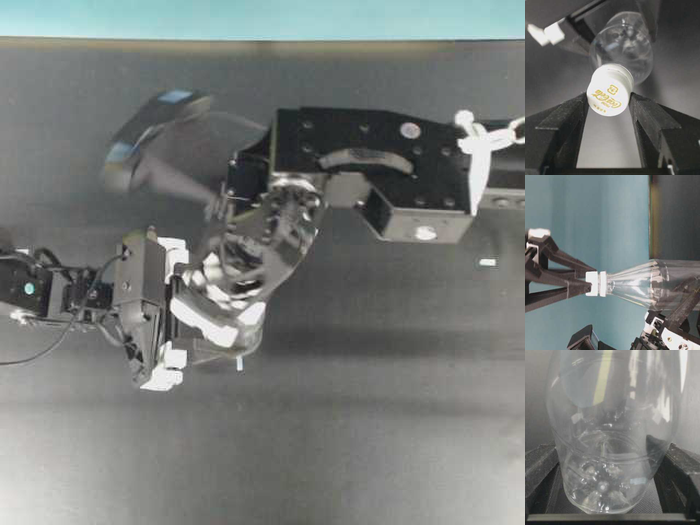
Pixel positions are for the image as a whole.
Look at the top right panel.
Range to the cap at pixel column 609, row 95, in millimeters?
151 millimeters
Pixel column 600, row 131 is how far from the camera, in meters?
0.399 meters
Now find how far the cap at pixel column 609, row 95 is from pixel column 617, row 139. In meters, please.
0.265 meters
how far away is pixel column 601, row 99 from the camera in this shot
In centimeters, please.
15.3 centimeters
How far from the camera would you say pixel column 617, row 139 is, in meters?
0.402 meters
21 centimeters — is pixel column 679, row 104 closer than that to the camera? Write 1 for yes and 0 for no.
0
